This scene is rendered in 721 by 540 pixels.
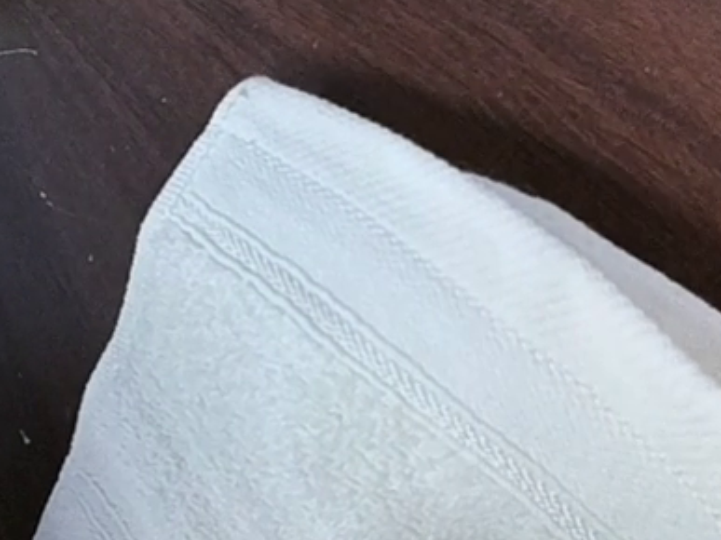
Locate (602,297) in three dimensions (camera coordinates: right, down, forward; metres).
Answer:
(0.030, 0.003, 0.075)

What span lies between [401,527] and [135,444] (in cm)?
6.2

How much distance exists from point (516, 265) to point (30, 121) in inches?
6.58

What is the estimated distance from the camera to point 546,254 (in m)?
0.080

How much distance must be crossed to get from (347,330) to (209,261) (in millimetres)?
31

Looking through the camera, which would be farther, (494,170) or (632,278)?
(494,170)

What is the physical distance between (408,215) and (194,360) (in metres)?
0.050

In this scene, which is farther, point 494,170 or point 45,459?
point 45,459

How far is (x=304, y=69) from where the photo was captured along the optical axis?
131mm

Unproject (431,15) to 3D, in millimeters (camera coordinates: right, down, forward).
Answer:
(14, -51, 119)

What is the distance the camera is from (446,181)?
0.089 metres

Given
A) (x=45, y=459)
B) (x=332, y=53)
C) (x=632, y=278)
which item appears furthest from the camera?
(x=45, y=459)

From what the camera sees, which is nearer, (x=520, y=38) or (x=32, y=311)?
(x=520, y=38)

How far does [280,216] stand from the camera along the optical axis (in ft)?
0.344

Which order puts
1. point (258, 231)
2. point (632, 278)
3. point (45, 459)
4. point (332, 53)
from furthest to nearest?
point (45, 459)
point (332, 53)
point (258, 231)
point (632, 278)

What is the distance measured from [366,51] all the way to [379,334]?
2.47 inches

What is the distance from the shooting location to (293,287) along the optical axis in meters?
0.102

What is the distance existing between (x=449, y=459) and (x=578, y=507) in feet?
0.065

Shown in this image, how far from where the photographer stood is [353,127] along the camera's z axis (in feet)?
0.323

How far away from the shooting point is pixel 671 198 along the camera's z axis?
9.3cm

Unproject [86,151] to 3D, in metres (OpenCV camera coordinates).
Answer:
(-0.076, -0.033, 0.162)

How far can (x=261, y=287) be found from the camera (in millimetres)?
106

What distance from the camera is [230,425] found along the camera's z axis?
108 mm
